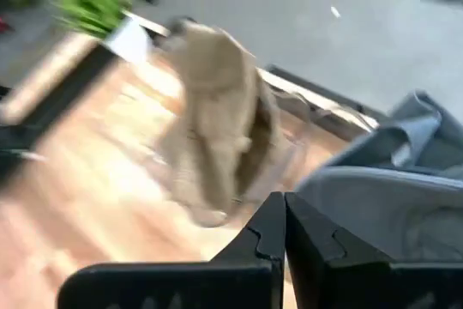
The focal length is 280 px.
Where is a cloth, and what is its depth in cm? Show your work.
Location: (224, 136)
Edge pixels: (219, 224), (220, 30)
Apparent span = sqrt((220 - 219)^2 + (224 - 30)^2) = 194 px
Actual span ≈ 18.4 cm
Distance = focal length * actual span / apparent span = 280 * 18.4 / 194 = 26.6 cm
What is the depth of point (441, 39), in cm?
126.0
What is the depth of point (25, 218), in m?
0.458
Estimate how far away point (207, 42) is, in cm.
26.4
